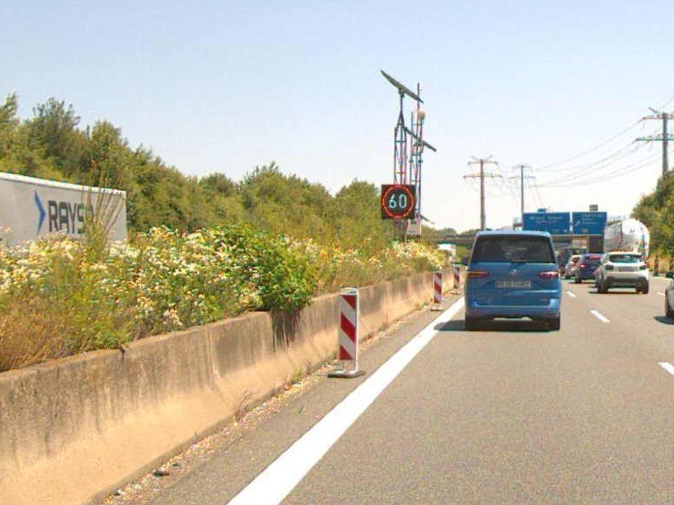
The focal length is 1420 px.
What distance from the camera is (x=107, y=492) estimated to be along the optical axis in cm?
876

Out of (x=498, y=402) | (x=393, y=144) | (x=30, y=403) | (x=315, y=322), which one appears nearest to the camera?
(x=30, y=403)

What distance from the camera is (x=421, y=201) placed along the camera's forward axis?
173ft

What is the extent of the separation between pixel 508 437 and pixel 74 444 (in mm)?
4139

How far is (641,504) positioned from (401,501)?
1494 millimetres

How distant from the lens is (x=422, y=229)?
172 feet

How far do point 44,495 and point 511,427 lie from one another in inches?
209

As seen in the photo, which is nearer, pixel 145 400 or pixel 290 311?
pixel 145 400

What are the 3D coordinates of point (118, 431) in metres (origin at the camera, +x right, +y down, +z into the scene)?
(-1.40, 1.11, 9.55)

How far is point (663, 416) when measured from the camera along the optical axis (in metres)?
13.0

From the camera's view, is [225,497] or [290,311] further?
[290,311]

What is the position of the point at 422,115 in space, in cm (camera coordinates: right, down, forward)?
(318, -485, 5256)

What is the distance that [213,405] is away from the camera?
12.1m

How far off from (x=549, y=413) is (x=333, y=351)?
21.8ft

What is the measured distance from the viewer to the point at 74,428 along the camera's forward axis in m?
8.69

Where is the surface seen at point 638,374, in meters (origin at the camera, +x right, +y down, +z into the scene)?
(3.83, 1.49, 17.75)

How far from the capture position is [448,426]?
12320mm

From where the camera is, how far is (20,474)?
770 centimetres

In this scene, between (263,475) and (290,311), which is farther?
(290,311)

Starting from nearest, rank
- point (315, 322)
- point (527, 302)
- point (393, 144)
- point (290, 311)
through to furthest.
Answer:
point (290, 311) < point (315, 322) < point (527, 302) < point (393, 144)

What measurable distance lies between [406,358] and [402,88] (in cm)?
2811

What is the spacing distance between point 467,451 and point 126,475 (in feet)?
9.46

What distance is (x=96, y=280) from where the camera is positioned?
34.0ft
